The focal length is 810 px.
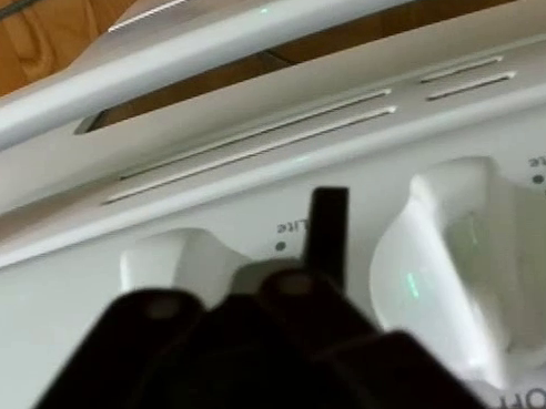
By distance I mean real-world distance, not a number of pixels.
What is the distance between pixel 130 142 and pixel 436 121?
0.501 feet

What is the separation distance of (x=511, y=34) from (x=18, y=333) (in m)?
0.211

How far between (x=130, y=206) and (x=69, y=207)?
3.7 cm

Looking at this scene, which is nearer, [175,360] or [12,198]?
[175,360]

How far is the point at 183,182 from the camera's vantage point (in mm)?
285

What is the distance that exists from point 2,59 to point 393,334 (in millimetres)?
1082

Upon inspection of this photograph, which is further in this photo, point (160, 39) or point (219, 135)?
point (219, 135)

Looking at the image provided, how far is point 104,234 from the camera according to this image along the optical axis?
249mm

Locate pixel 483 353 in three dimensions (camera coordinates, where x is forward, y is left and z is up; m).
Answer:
(0.165, -0.043, -0.030)

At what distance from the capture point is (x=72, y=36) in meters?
1.078

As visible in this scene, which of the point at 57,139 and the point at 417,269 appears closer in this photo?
the point at 417,269

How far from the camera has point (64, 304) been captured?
9.00 inches

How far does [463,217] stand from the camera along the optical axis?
173 millimetres

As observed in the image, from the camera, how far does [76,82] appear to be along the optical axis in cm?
27.1

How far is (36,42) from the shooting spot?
42.77 inches

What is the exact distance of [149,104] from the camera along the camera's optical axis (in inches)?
16.77

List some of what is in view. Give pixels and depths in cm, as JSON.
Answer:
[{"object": "second-last knob", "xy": [474, 274], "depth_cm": 16.8}]

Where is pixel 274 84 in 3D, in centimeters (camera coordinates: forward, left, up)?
(36.2, -0.1, 5.4)
